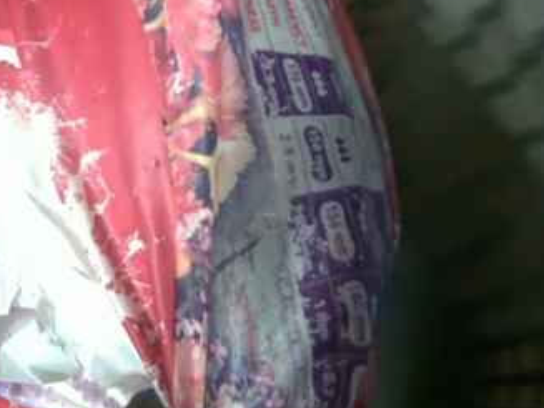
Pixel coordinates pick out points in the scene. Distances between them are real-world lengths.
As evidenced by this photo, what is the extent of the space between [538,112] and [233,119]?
0.283m

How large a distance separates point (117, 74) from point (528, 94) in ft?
0.928

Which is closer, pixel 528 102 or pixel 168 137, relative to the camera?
pixel 168 137

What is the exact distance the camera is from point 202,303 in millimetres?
64

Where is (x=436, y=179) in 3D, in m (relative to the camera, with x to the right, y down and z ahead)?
(0.113, -0.017, 0.385)

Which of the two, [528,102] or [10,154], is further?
[528,102]

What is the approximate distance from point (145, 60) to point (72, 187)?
0.85 inches

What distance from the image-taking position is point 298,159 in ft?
0.229

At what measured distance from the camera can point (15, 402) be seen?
0.085m

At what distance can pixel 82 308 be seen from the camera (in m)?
0.076

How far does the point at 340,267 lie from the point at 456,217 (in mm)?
337

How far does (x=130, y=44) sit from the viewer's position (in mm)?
74

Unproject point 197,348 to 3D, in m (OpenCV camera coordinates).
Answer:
(-0.009, 0.017, 0.065)

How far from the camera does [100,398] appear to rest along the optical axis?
7.7cm

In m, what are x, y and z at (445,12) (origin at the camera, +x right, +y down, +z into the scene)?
(0.098, -0.110, 0.316)

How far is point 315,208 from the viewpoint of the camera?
0.069 m

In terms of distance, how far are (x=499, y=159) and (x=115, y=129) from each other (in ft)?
1.004

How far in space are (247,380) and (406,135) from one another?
34.7cm

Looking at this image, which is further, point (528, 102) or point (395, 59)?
point (395, 59)

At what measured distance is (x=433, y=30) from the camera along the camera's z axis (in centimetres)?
32.8

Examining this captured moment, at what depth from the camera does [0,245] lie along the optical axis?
0.277 ft

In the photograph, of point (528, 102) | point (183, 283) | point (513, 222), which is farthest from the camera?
point (513, 222)

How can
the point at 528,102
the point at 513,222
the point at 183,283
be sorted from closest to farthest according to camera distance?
the point at 183,283 → the point at 528,102 → the point at 513,222
